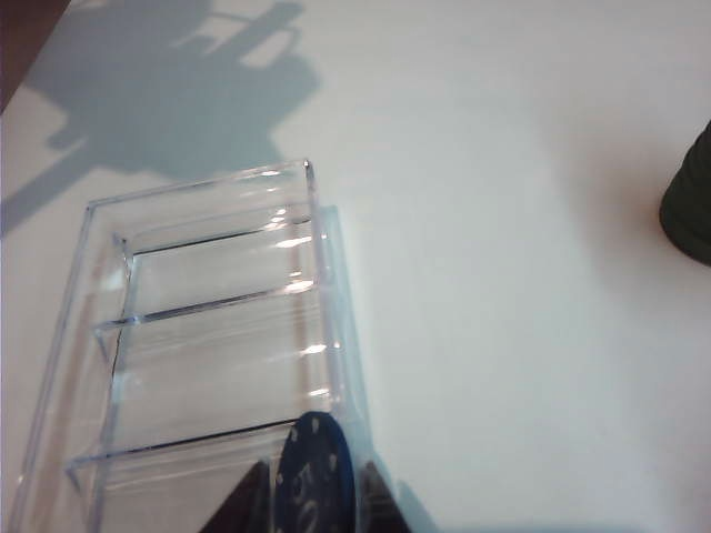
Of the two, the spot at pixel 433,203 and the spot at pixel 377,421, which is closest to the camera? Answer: the spot at pixel 377,421
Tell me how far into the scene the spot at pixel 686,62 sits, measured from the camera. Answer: 0.204 meters
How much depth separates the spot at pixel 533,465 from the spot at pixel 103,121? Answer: 0.110 meters
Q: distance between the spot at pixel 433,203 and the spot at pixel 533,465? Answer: 0.091 meters
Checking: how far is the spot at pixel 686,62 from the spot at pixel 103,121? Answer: 0.252 meters
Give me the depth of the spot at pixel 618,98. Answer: 0.197 meters
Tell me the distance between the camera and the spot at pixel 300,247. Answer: 0.175 meters
